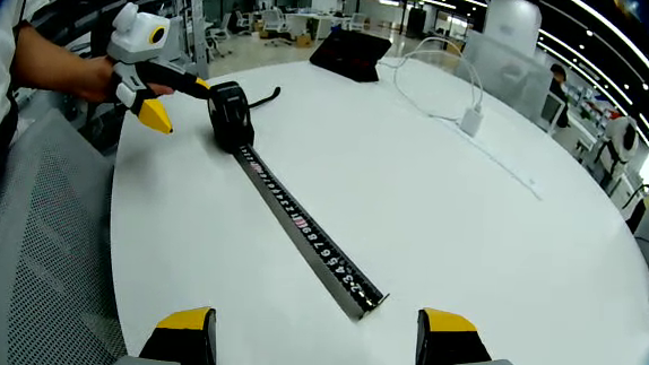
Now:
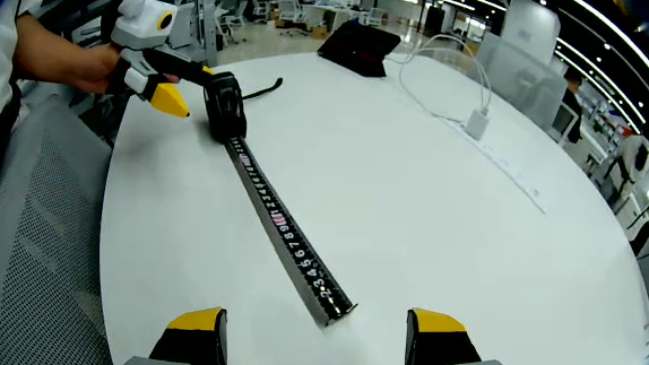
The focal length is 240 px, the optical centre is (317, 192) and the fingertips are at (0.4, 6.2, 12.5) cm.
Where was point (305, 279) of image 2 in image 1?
[335, 276]
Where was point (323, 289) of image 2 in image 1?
[353, 284]
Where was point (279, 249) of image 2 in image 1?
[304, 250]
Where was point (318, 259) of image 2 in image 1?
[344, 256]
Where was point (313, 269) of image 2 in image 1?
[341, 266]
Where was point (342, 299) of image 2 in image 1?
[372, 292]
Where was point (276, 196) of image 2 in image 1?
[294, 200]
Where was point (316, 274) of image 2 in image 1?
[344, 270]
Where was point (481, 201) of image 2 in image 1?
[483, 193]
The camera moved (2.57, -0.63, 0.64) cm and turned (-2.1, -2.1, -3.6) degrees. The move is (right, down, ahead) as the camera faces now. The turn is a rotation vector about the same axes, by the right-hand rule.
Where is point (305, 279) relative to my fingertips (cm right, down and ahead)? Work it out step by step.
Match in image 1: (335, 276)
Lens distortion: small
With the camera's turn undone = (335, 276) rotated by (2.1, 2.1, 3.6) degrees = (339, 268)
Disparity in x = 339 - 305 = 34 px
Pixels from centre = 339 - 317 = 22 px
Depth = (focal length · move right - pixels from centre · move ahead) / disparity = (240 · 2.57 - 22 · 0.64) / 34 = (616.8 - 14.08) / 34 = 602.72 / 34 = 17.7 cm
Right of the camera ≈ -0.9 cm
Down from the camera ≈ 6.8 cm
From the fingertips = (right, down, depth) - fingertips = (-0.9, 6.8, 17.7) - (0.4, 6.2, 12.5) = (-1.3, 0.6, 5.2) cm
If I closed now, would that point be between the fingertips? no
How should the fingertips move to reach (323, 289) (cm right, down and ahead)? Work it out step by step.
Match in image 1: (353, 284)
Lens distortion: small
With the camera's turn undone = (353, 284) rotated by (2.1, 2.1, 3.6) degrees = (356, 277)
Disparity in x = 356 - 323 = 33 px
Pixels from centre = 356 - 317 = 39 px
Depth = (focal length · move right - pixels from centre · move ahead) / disparity = (240 · 2.57 - 39 · 0.64) / 33 = (616.8 - 24.96) / 33 = 591.84 / 33 = 17.9 cm
Right of the camera ≈ 0.5 cm
Down from the camera ≈ 7.7 cm
From the fingertips = (right, down, depth) - fingertips = (0.5, 7.7, 17.9) - (0.4, 6.2, 12.5) = (0.1, 1.5, 5.4) cm
If I closed now, would that point be between the fingertips? no
